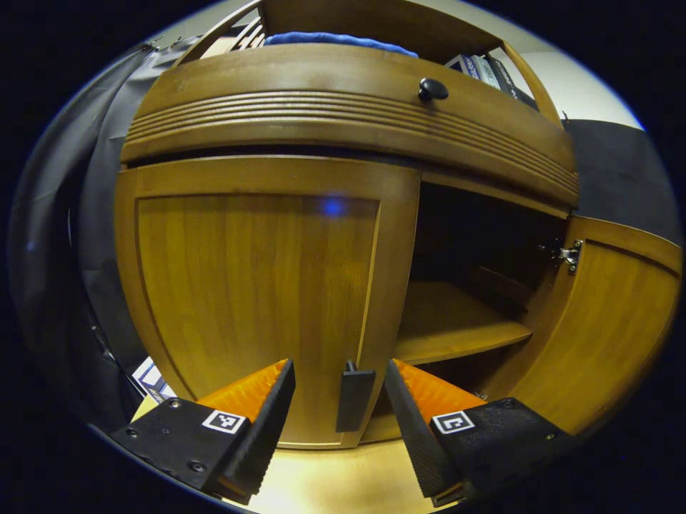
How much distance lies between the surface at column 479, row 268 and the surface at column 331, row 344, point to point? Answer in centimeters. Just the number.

34.6

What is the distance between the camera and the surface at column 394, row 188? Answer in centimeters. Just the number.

14.6

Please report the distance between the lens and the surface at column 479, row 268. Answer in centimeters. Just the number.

38.9

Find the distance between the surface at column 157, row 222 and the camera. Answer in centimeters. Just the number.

13.2

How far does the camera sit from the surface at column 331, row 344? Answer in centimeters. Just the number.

18.9

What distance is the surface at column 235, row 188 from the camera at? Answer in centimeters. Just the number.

13.2

